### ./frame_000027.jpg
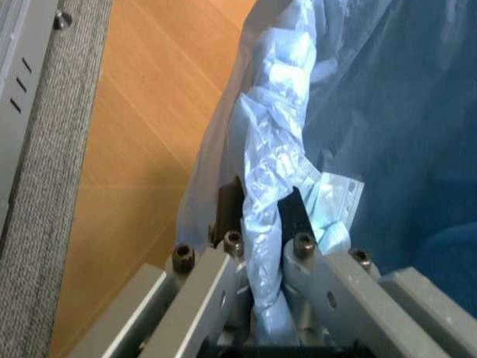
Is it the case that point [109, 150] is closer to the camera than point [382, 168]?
No

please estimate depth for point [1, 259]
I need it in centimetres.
About 35.5 centimeters

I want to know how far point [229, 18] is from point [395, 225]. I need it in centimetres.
About 50.0 centimeters

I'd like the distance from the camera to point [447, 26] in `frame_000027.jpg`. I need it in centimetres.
About 16.5 centimeters

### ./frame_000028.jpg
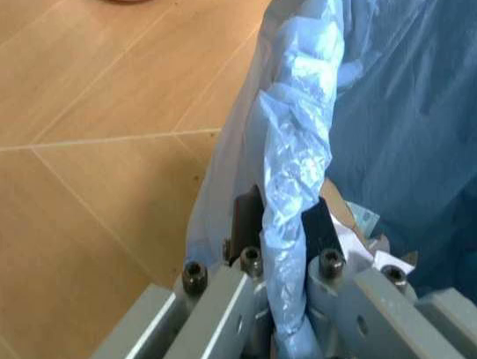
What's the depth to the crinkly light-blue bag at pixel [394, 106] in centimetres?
About 20.7 centimeters

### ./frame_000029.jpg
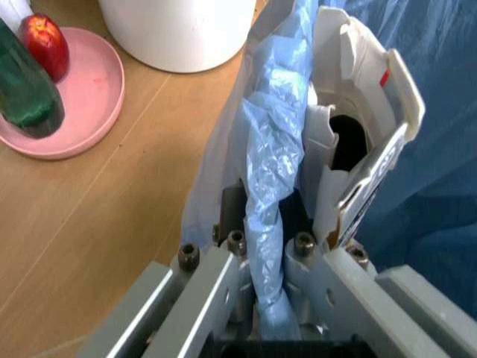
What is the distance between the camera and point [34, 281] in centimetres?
About 33.1 centimeters

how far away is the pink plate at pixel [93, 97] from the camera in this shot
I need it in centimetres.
About 43.2 centimeters

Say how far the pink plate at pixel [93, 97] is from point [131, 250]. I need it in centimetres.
About 22.7 centimeters

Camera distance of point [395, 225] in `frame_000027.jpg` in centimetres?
About 23.2 centimeters

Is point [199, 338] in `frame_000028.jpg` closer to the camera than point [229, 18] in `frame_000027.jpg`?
Yes

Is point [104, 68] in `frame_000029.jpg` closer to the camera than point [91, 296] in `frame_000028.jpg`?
No

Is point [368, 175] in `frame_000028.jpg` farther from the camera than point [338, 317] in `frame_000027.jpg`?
Yes

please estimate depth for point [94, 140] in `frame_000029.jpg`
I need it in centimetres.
About 39.4 centimeters

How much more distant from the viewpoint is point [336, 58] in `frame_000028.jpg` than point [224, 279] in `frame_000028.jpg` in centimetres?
About 3.1 centimeters

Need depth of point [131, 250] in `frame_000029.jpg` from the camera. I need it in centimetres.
About 36.7 centimeters

